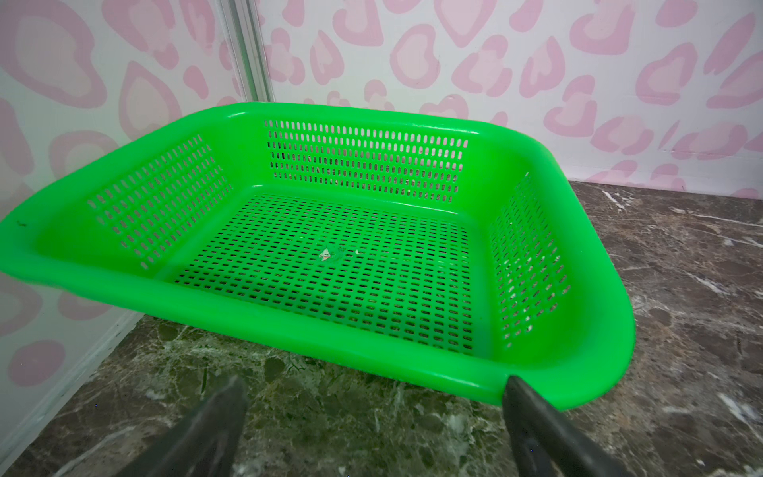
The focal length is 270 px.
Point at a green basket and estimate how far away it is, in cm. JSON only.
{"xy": [330, 330], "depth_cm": 11.6}
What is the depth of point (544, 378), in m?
0.10
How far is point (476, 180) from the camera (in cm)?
29.7
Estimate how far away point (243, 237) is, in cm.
29.6
